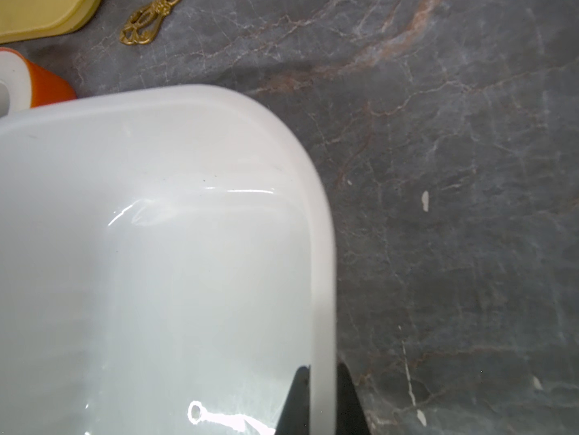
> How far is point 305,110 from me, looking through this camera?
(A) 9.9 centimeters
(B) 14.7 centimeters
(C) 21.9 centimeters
B
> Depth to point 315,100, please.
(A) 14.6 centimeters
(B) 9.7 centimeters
A
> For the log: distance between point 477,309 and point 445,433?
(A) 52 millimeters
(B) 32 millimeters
A
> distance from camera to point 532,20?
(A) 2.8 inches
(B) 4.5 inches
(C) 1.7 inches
B
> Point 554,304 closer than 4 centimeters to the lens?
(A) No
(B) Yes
A
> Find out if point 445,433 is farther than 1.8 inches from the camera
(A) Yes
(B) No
A
